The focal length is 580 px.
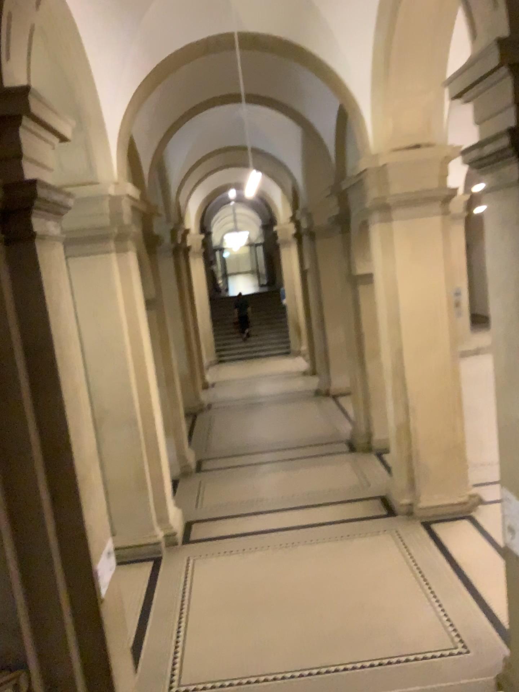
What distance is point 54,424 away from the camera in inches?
140

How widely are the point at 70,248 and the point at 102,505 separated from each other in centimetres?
178

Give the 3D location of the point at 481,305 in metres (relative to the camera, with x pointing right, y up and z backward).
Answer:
(1.57, 0.27, -4.14)

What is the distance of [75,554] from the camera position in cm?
371

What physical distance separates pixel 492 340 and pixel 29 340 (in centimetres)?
297

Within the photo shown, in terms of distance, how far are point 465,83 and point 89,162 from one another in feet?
8.92

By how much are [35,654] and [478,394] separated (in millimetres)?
3509

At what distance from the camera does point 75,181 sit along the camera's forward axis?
4.16 metres

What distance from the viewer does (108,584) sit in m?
3.91

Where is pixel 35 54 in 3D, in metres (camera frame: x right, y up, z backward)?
(-1.39, 1.79, -3.59)

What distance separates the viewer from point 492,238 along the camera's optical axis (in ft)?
12.6

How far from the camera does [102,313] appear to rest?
4.42 m

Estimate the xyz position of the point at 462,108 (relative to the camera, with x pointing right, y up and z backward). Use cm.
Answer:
(135, 158, -389)

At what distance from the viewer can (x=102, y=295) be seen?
4.43 metres

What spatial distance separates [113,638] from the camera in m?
3.95

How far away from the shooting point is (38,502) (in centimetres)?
344
